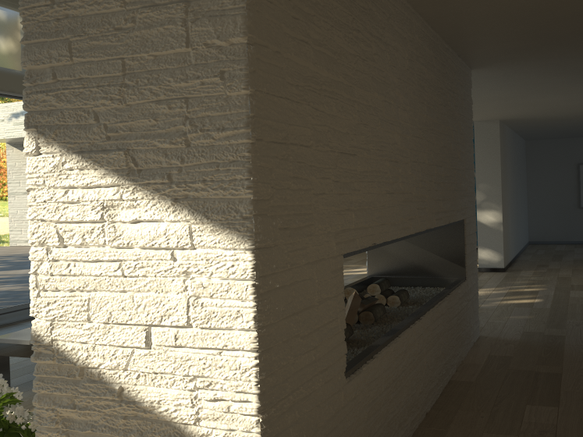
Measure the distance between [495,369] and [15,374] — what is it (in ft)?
9.79

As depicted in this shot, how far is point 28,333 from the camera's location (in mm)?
4160

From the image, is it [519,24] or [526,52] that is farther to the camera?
[526,52]

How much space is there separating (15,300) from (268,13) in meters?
5.40

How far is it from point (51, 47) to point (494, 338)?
4015mm

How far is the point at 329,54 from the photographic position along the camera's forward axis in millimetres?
2166

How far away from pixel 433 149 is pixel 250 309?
7.42 feet

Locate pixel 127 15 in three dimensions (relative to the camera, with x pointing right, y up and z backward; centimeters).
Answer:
(-42, 52, -175)

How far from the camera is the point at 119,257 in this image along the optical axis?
70.5 inches

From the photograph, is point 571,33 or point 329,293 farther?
point 571,33

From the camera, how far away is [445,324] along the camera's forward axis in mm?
3856

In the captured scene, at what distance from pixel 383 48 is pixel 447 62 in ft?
4.82

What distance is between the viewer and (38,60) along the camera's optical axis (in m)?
1.87

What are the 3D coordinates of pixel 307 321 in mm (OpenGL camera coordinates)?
(46, -286, -1938)

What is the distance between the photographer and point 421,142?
11.1ft

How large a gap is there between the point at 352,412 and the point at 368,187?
79 cm

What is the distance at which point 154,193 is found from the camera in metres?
1.74

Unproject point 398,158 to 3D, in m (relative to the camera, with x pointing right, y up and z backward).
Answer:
(0.46, 0.25, -2.94)

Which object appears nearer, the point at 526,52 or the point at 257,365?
the point at 257,365

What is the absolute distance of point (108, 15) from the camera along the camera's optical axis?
178cm

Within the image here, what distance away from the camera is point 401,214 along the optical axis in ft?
9.73

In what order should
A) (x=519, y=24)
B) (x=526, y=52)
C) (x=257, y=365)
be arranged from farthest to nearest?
(x=526, y=52) > (x=519, y=24) > (x=257, y=365)

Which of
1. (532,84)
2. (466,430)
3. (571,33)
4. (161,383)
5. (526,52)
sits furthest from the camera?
(532,84)
